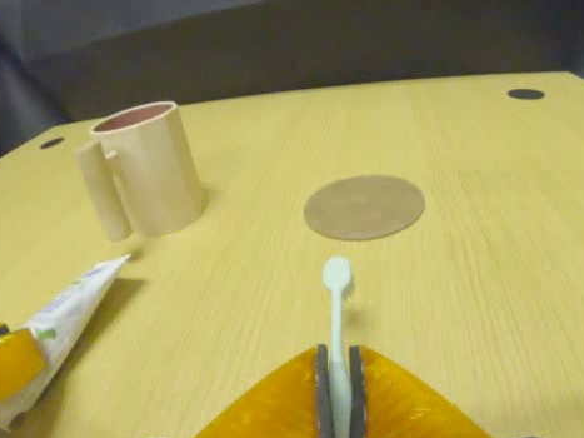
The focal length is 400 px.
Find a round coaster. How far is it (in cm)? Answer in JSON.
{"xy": [360, 208], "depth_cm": 29.0}
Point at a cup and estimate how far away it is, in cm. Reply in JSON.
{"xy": [138, 170], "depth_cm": 25.8}
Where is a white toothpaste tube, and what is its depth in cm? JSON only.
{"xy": [60, 320], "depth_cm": 16.2}
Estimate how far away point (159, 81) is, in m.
0.68
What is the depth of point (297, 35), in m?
0.62
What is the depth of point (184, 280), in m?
0.23
